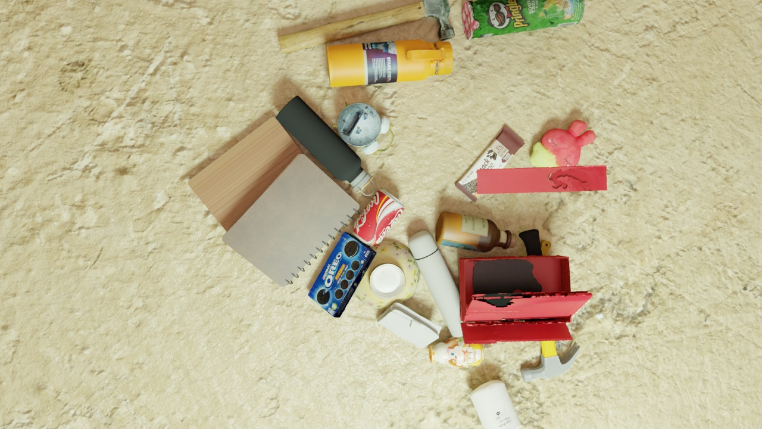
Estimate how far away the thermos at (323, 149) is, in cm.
104.5
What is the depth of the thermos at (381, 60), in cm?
102.1
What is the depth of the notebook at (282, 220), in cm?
105.6
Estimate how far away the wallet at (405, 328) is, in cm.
109.9
